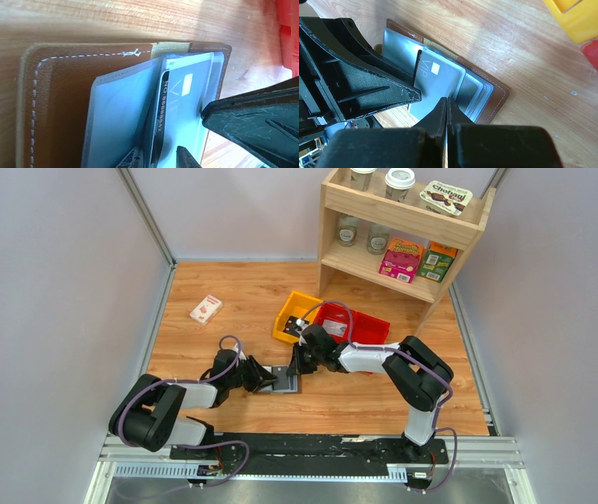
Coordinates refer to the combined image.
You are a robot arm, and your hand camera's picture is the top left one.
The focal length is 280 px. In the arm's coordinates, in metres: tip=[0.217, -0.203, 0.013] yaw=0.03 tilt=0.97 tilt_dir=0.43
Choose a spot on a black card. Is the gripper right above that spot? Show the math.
Black card: pixel (161, 112)
Spot straight below the gripper: (158, 150)
Offset right in the picture ~ -0.001 m
Offset up in the picture ~ 0.025 m
Picture right, in the arm's axes = (cos(yaw), sin(yaw)) = (cos(0.03), sin(0.03)) = (1.000, 0.030)
Picture up, in the arm's axes = (-sin(yaw), cos(yaw)) = (-0.030, 1.000)
Move = offset right * picture right + offset up * picture up = -0.001 * (1.000, 0.030) + 0.025 * (-0.030, 1.000) = (-0.002, 0.025) m
Target = tip + move = (0.217, -0.203) + (-0.002, 0.025) = (0.215, -0.178) m
Distance to move = sqrt((-0.002)**2 + 0.025**2) = 0.025 m
Lined up (within 0.02 m)? 0.025 >= 0.02, so no
